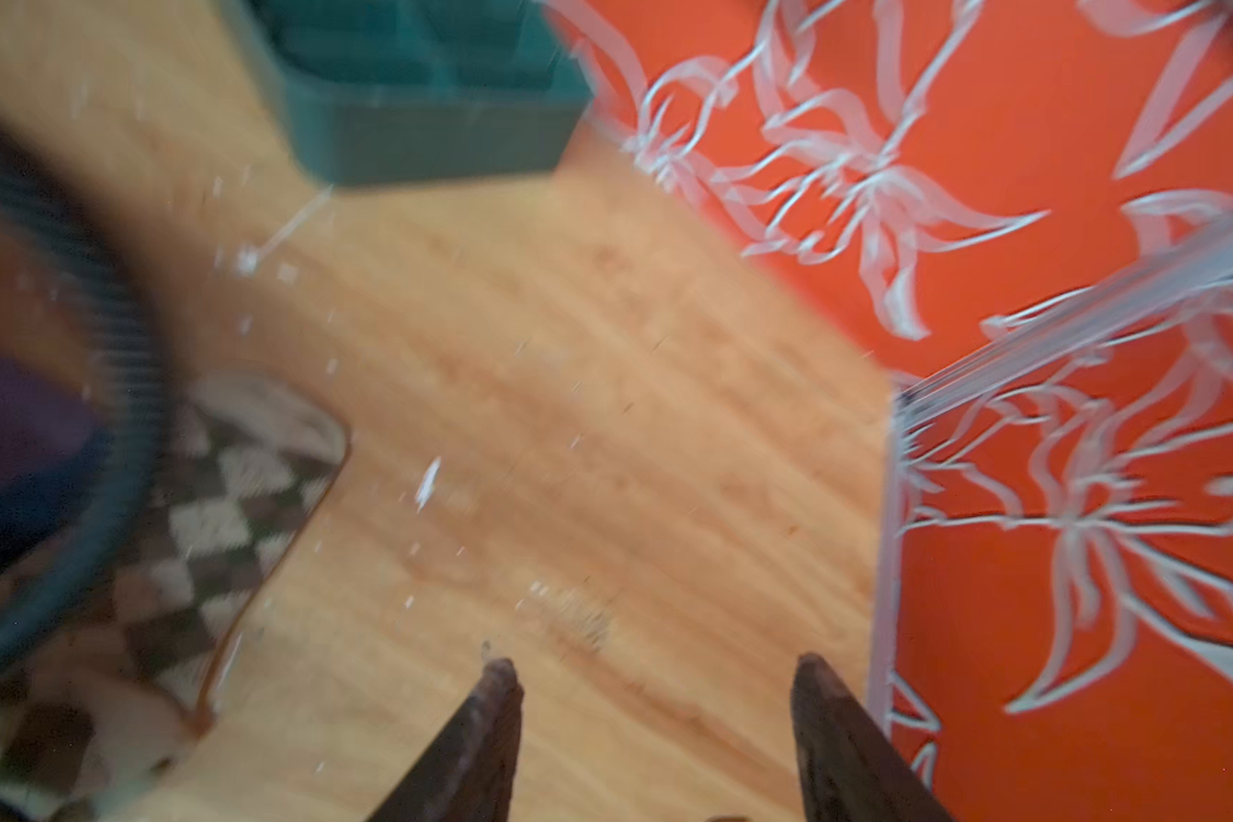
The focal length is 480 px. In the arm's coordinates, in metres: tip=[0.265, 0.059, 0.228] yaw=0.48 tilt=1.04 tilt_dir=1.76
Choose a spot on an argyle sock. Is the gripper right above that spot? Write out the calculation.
Argyle sock: at (212, 512)
Spot straight below the gripper: (480, 690)
Gap right in the image: about -0.145 m
Gap up in the image: about 0.075 m
Image right, in the arm's axes = (cos(yaw), sin(yaw)) = (cos(0.48), sin(0.48)) = (0.887, 0.462)
Image up, in the arm's axes = (-sin(yaw), cos(yaw)) = (-0.462, 0.887)
Move = gap right * image right + gap up * image up = -0.145 * (0.887, 0.462) + 0.075 * (-0.462, 0.887) = (-0.163, 0.000) m
Target = tip + move = (0.265, 0.059) + (-0.163, 0.000) = (0.102, 0.059) m
Distance to move = sqrt((-0.163)^2 + 0.000^2) = 0.163 m
Lined up (within 0.02 m)? 0.163 >= 0.02, so no
